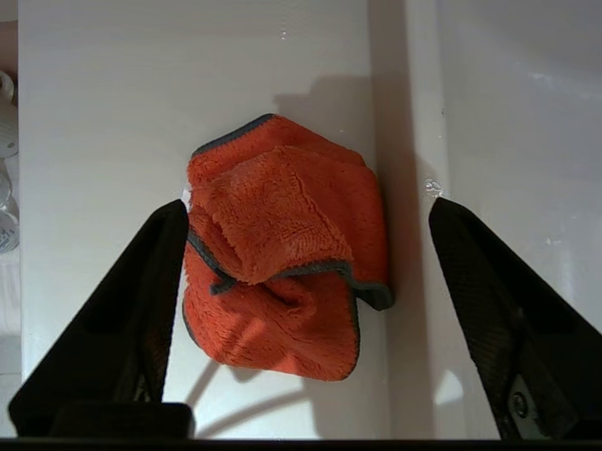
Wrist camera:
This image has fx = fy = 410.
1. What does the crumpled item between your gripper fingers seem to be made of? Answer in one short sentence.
It seems to be made of a soft, fluffy fabric like microfibre.
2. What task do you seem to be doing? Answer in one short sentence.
I seem to be picking up or putting down a cloth on a pale surface.
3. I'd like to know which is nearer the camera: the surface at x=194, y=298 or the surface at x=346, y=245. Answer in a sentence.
The surface at x=346, y=245 sits closer.
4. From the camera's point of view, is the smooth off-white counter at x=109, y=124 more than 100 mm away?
yes
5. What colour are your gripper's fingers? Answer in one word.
Black
